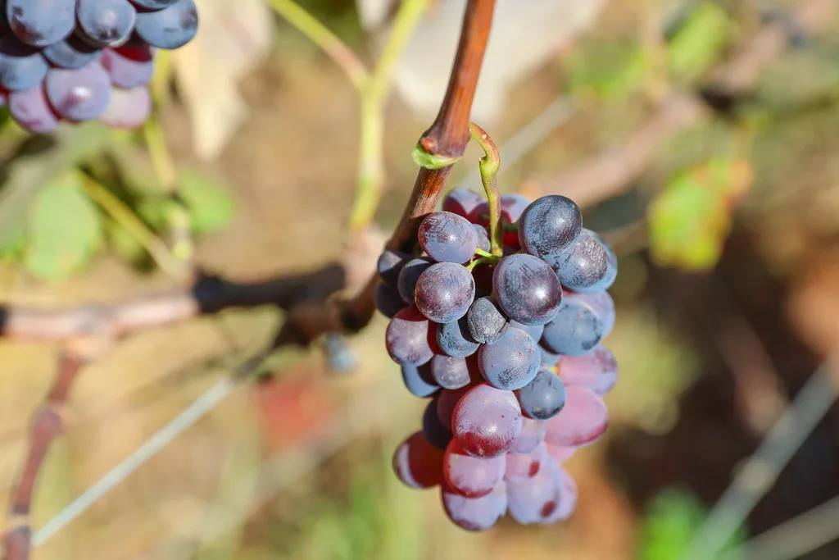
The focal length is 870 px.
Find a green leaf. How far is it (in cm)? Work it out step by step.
Position in the image: (61, 230)
Endpoints: (50, 279), (73, 175)
Apparent size = sqrt((73 - 50)**2 + (279 - 175)**2) = 107 px
Actual size ~ 4.2 cm
Distance from the camera = focal length * actual size / apparent size = 870 * 4.2 / 107 = 34.1 cm
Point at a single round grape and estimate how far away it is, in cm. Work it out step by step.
Position in the image: (487, 421)
Endpoints: (478, 456), (495, 389)
Apparent size = sqrt((495 - 478)**2 + (456 - 389)**2) = 69 px
Actual size ~ 1.6 cm
Distance from the camera = focal length * actual size / apparent size = 870 * 1.6 / 69 = 20.2 cm
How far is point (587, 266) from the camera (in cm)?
20.7
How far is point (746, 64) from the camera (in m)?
0.449
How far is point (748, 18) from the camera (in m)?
0.507
